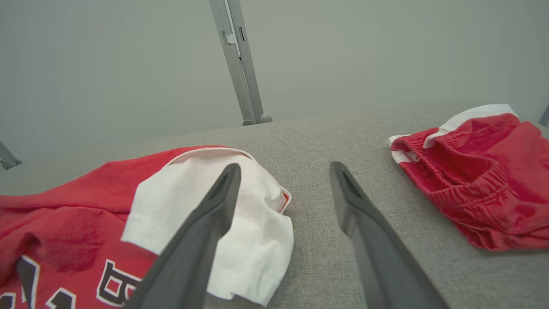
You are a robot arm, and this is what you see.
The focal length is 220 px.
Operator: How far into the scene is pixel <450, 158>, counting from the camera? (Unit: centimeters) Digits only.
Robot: 20.9
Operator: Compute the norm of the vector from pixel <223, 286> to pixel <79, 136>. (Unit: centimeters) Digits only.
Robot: 94.4
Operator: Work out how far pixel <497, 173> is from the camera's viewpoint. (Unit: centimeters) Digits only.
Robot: 15.4
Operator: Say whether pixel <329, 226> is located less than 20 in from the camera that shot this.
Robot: yep
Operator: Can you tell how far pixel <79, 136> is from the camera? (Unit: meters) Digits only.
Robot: 0.793
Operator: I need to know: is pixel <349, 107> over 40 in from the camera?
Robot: nope
